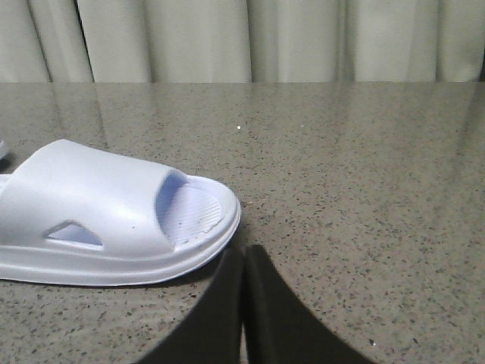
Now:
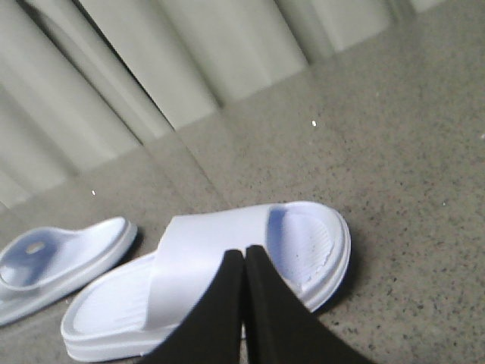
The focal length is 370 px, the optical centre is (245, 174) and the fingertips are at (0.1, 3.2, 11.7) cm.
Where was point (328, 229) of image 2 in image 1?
[222, 207]
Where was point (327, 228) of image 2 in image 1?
[221, 206]
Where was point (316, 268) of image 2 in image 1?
[197, 233]
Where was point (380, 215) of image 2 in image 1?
[270, 218]
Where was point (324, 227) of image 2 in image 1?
[218, 205]
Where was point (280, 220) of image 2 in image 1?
[174, 189]
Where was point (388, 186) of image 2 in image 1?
[285, 197]
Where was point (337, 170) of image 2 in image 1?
[245, 171]
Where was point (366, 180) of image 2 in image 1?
[268, 187]
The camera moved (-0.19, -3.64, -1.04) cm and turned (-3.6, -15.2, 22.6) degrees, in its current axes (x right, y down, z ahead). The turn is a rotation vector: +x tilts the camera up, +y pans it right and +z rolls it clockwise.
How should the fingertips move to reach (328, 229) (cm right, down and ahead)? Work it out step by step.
Match in image 1: (222, 207)
Lens distortion: small
With the camera's turn undone = (222, 207) rotated by (3.6, 15.2, -22.6) degrees = (329, 172)
Parallax in y = 172 - 229 = -57 px
Pixels from centre = 172 - 174 = -2 px
Depth = (focal length * move down - pixels from centre * move ahead) / parallax = (370 * (-3.64) - (-2) * (-1.04)) / (-57) = (-1346.8 - 2.08) / (-57) = -1348.88 / (-57) = 23.7 cm
Right of the camera = (x - centre x) * depth / focal length = (328 - 245) * 23.7 / 370 = 5.3 cm
Down from the camera = (y - centre y) * depth / focal length = (229 - 174) * 23.7 / 370 = 3.5 cm
Offset = (right, down, depth) - fingertips = (5.3, 3.5, 23.7) - (0.1, 3.2, 11.7) = (5.2, 0.3, 12.0) cm
Is that point where the fingertips would close? no
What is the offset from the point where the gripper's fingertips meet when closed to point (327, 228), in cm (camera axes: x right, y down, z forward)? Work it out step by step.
Match in image 1: (221, 206)
Lens distortion: small
With the camera's turn undone = (221, 206) rotated by (3.6, 15.2, -22.6) degrees = (328, 171)
Parallax in y = 171 - 228 = -57 px
Pixels from centre = 171 - 174 = -3 px
Depth = (focal length * move down - pixels from centre * move ahead) / parallax = (370 * (-3.64) - (-3) * (-1.04)) / (-57) = (-1346.8 - 3.12) / (-57) = -1349.92 / (-57) = 23.7 cm
Right of the camera = (x - centre x) * depth / focal length = (327 - 245) * 23.7 / 370 = 5.3 cm
Down from the camera = (y - centre y) * depth / focal length = (228 - 174) * 23.7 / 370 = 3.5 cm
Offset = (right, down, depth) - fingertips = (5.3, 3.5, 23.7) - (0.1, 3.2, 11.7) = (5.2, 0.3, 12.0) cm
Is that point where the fingertips would close? no
